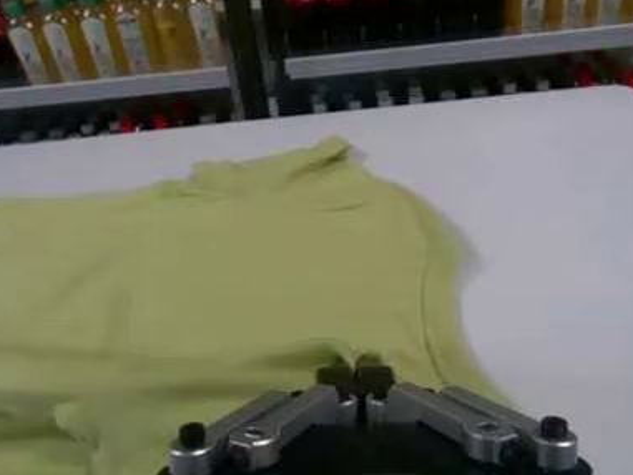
Between point x=371, y=278 and point x=195, y=342, what's the distance, in centimetres? Answer in JSON.
Answer:
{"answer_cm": 12.0}
From where this photo was taken, how far away is point x=72, y=127, in centimetres? Answer in JSON.
Answer:
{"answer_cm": 135.3}
Need to know how much deeper point x=396, y=93 is than point x=53, y=460. Measure in centimetres. Answer in JSON.
Answer:
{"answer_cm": 96.1}
the depth at point x=371, y=278, in centimetres? Answer in JSON.
Answer:
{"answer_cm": 36.8}
From the camera's point of view, which is nearer: point x=195, y=342 or point x=100, y=85? Answer in JSON.
Answer:
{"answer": "point x=195, y=342"}
What is the distance between the camera and point x=283, y=283, in centimetres? Answer in JSON.
Answer:
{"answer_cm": 37.5}
Between point x=396, y=93 and point x=100, y=85, how far is it, in centimetres? Answer in JSON.
Answer:
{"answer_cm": 61.6}
